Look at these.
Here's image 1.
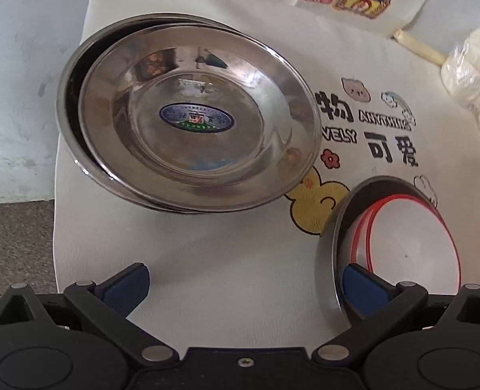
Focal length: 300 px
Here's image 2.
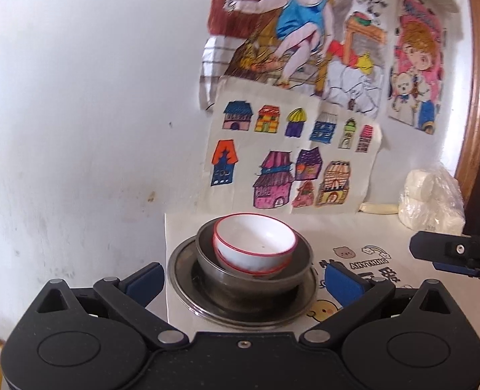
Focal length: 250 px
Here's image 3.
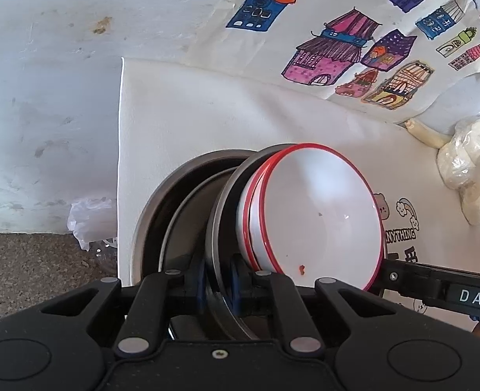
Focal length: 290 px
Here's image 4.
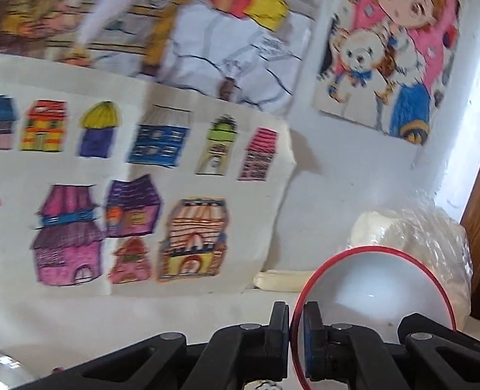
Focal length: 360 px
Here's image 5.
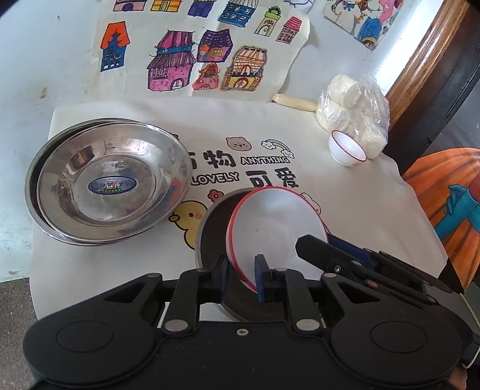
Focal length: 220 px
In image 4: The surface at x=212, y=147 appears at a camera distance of 0.385 m.
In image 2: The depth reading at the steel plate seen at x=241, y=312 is 0.214 m.
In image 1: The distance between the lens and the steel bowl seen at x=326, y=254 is 0.155 m.
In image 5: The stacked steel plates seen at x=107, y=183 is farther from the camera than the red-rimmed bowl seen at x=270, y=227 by 0.028 m.
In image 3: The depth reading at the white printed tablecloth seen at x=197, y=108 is 0.236 m.
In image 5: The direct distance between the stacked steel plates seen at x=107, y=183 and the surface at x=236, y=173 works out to 0.157 m.
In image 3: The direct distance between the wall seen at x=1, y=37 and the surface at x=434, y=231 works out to 0.574 m.
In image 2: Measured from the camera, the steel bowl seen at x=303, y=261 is 0.246 m away.
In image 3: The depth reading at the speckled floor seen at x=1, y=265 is 0.571 m.
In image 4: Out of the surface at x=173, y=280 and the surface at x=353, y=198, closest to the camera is the surface at x=173, y=280.
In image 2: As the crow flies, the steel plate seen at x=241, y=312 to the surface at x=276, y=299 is 0.041 m.
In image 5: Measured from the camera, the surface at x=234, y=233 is 0.146 m away.
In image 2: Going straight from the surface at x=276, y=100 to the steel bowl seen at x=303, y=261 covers 0.275 m.
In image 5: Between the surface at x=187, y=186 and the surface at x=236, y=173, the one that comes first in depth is the surface at x=187, y=186.
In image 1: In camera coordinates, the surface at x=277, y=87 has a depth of 0.216 m.
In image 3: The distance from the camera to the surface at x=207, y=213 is 0.174 m.
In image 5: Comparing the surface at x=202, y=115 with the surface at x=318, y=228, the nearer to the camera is the surface at x=318, y=228.
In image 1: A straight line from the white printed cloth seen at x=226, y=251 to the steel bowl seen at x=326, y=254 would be 0.062 m long.
